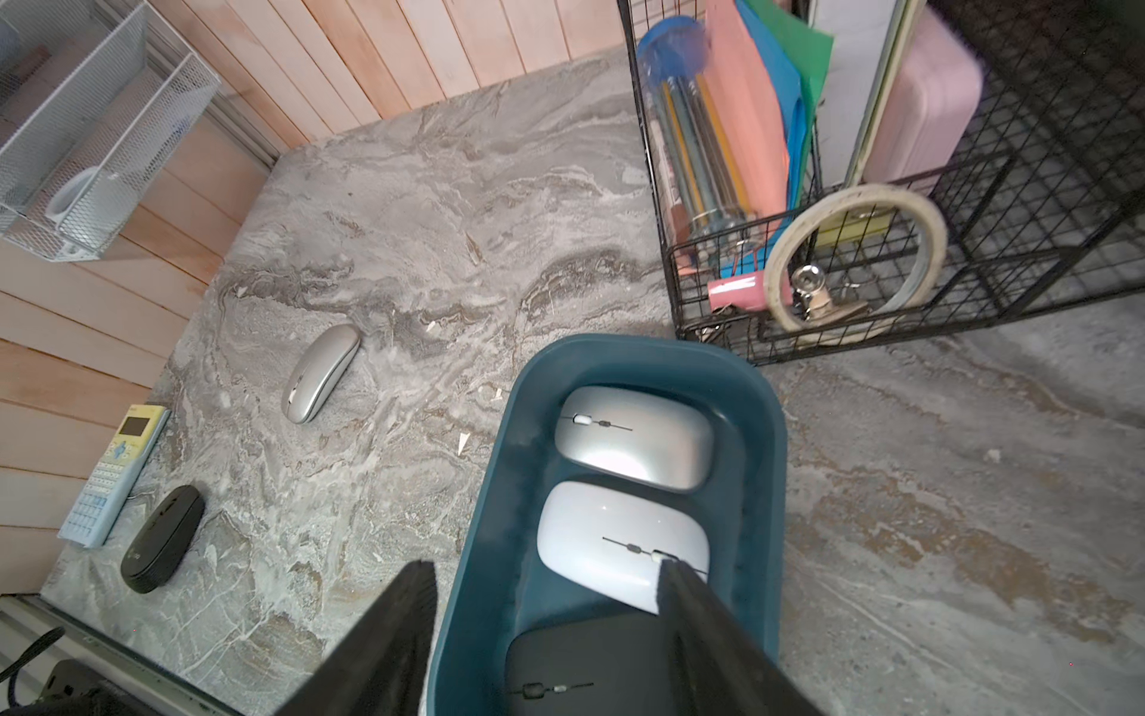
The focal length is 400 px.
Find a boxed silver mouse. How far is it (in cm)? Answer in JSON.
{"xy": [635, 437], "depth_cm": 26.9}
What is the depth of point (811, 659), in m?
0.215
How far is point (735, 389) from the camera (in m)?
0.244
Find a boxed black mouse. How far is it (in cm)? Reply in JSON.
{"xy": [583, 676], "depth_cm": 22.8}
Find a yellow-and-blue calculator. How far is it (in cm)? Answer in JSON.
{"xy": [115, 474], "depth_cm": 49.9}
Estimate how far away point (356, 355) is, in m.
0.446
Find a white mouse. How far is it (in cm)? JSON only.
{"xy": [619, 546], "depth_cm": 24.5}
